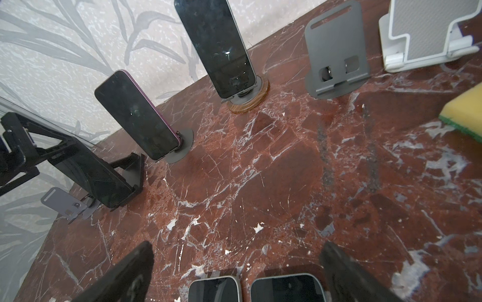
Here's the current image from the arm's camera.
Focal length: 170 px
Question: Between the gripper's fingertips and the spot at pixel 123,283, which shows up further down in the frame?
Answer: the spot at pixel 123,283

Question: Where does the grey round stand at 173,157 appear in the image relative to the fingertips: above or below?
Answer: above

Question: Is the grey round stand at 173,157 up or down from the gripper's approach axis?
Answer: down

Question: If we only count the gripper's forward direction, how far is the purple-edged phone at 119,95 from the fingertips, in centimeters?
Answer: roughly 23.2 centimeters

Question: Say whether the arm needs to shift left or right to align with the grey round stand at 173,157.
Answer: left

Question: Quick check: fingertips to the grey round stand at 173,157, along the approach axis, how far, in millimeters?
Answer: roughly 266 millimeters

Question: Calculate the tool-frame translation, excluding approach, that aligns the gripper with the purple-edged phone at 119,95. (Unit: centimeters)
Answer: left: 18.7 centimeters, up: 4.0 centimeters

